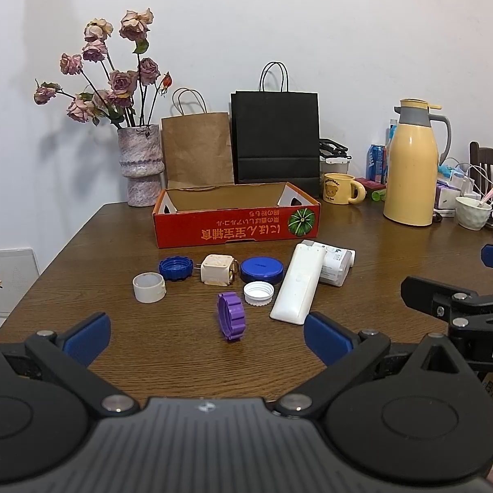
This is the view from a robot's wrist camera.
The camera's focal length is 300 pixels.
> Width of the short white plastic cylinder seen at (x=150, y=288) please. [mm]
46mm
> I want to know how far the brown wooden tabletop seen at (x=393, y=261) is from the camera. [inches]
19.1in
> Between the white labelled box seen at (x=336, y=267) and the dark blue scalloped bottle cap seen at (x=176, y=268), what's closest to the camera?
the white labelled box
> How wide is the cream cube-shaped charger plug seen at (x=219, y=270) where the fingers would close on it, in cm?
5.4cm
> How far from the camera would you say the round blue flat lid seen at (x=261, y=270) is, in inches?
17.9in
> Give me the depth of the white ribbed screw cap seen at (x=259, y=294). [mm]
398mm
